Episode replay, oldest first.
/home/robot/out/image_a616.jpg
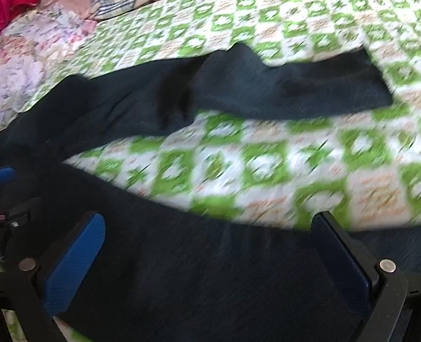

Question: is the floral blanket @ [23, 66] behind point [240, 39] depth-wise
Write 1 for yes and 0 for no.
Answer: 1

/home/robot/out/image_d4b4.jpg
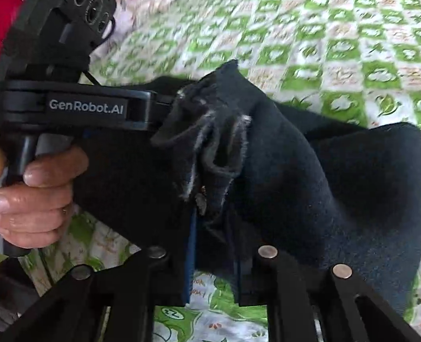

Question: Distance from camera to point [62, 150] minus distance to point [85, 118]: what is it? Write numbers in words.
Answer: forty-nine millimetres

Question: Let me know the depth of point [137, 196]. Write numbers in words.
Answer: one hundred eighty-eight millimetres

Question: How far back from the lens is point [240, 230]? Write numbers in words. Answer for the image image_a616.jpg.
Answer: one hundred sixty-one millimetres

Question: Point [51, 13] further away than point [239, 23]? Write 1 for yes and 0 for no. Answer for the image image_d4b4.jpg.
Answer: 0

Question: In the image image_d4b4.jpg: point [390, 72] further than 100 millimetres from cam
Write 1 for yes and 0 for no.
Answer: 1

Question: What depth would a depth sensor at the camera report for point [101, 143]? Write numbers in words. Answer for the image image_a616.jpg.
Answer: two hundred seventy-three millimetres

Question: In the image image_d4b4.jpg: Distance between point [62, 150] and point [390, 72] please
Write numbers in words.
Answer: two hundred seventy-eight millimetres

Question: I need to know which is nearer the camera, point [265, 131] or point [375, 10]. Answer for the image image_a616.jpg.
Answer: point [265, 131]

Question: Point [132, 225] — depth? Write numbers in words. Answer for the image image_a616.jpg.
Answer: one hundred eighty-seven millimetres

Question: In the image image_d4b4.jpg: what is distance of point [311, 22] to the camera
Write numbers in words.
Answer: two hundred sixty millimetres

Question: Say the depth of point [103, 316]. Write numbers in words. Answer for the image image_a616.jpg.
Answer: one hundred forty-four millimetres

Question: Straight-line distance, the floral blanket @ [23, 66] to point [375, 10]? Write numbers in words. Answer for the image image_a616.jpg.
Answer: seven hundred sixty-five millimetres

